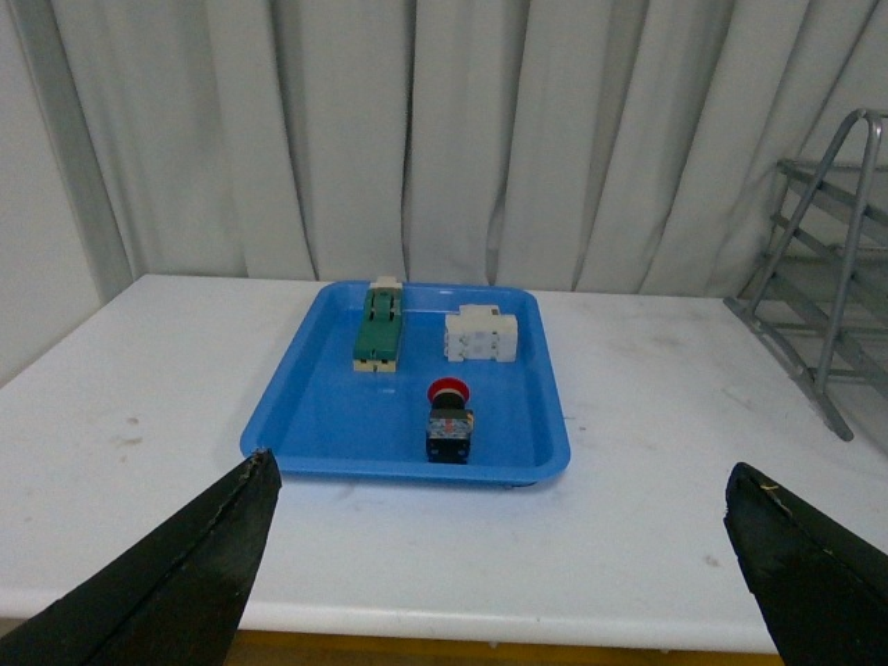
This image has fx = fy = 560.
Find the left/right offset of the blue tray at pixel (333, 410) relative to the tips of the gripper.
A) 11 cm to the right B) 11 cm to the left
B
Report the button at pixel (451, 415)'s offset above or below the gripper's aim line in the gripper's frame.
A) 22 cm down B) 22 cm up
A
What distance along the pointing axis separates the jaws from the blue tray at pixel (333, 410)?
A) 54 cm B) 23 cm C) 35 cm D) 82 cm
C
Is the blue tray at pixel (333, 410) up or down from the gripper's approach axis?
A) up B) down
B
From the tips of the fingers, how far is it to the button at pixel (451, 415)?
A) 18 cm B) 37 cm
B
